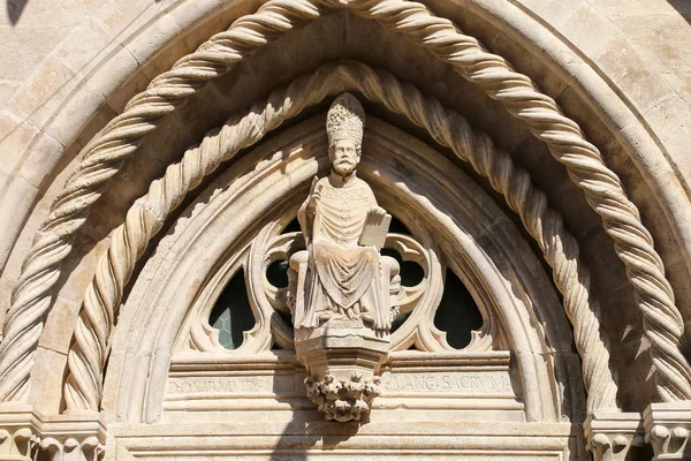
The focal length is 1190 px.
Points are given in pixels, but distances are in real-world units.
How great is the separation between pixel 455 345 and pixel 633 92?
6.34ft

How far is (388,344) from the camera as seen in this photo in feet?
23.6

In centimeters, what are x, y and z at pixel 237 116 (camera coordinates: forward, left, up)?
(771, 69, 73)

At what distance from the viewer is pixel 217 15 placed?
7348mm

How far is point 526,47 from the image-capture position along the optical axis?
7176 mm

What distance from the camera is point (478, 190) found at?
774cm

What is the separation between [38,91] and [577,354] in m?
3.60

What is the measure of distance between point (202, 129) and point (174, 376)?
1.59m

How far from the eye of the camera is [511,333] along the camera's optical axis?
735 cm

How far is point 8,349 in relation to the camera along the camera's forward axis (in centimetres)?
669

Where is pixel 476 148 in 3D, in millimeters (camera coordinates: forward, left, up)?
(7539, -825, 520)

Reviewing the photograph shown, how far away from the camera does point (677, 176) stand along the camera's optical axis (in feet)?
22.4

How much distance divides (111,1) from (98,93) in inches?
23.8

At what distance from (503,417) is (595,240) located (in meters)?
1.23

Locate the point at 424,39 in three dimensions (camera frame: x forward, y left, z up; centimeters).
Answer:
(731, -48, 117)

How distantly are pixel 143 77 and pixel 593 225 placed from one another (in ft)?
9.60

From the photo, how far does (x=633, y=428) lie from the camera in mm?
6699

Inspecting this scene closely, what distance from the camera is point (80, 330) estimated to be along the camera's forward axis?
7086 millimetres
